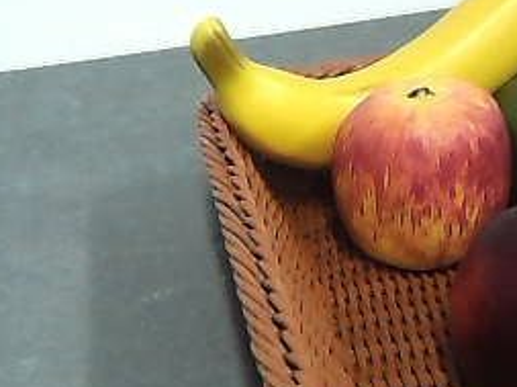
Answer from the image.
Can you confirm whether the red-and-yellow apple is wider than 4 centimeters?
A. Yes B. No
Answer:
A.
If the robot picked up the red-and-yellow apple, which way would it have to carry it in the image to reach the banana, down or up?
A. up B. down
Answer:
A.
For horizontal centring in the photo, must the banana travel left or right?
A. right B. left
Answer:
B.
